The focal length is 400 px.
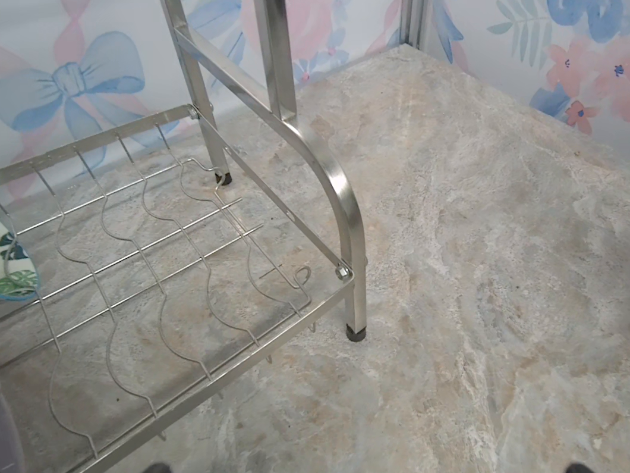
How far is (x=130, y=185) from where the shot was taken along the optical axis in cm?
46.4

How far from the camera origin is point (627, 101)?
473 millimetres

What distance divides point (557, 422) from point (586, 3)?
483 millimetres

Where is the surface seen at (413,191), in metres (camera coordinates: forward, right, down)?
(0.429, 0.111, -0.045)

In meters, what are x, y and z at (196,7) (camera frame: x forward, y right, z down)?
(0.498, -0.131, -0.245)

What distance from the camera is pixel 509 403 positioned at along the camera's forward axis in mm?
274

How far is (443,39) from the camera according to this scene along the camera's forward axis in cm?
67.2

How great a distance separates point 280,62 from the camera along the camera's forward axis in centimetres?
23.1

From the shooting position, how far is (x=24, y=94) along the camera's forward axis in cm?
44.5

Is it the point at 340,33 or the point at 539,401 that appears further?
the point at 340,33

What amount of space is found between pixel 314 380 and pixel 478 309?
150 millimetres

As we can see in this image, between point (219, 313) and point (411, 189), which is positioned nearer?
point (219, 313)

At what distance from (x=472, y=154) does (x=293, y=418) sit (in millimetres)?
345

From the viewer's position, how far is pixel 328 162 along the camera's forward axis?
0.235m

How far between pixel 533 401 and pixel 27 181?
20.86 inches

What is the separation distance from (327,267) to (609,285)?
260 millimetres

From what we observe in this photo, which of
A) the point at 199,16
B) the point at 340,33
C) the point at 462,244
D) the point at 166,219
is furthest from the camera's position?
the point at 340,33

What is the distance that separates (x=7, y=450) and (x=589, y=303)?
42.5 cm

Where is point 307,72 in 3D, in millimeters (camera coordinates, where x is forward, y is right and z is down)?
(631, -6, -233)

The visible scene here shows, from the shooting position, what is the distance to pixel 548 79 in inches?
21.59

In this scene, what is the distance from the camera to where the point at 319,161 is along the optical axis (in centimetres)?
23.4

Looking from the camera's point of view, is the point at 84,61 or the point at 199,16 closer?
the point at 84,61

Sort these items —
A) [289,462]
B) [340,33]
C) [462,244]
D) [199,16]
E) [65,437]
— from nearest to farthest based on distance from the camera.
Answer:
[289,462], [65,437], [462,244], [199,16], [340,33]
